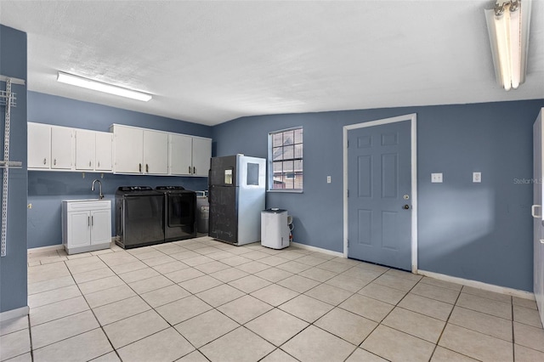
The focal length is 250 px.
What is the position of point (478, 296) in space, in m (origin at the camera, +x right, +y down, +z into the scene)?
(2.33, 1.30, 2.83)

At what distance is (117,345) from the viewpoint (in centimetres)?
192

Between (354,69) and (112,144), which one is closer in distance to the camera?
(354,69)

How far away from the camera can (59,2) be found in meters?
1.93

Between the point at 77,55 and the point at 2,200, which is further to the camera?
the point at 77,55

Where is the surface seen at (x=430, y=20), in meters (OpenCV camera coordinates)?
(1.11, -1.12, 1.75)

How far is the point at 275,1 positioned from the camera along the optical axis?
1.74 m

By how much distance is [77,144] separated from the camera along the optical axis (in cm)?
447

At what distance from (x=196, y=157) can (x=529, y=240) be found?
19.5 feet

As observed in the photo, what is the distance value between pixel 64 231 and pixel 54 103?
2.29 m

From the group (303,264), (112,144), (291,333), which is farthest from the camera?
(112,144)

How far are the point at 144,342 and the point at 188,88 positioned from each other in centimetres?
320

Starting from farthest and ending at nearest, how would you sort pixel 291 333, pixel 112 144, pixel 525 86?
pixel 112 144, pixel 525 86, pixel 291 333

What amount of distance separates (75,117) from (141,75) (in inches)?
96.1

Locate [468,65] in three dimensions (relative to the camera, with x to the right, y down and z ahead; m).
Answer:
(1.77, -1.04, 2.24)

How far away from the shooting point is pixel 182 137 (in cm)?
588

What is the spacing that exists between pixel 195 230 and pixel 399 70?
190 inches

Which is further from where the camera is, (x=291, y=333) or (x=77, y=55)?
(x=77, y=55)

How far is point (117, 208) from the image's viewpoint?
193 inches

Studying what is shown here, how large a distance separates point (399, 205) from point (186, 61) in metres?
3.39

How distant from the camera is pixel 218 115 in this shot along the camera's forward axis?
562cm

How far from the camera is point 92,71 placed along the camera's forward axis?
3.21 m

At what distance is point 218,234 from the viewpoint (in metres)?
5.20
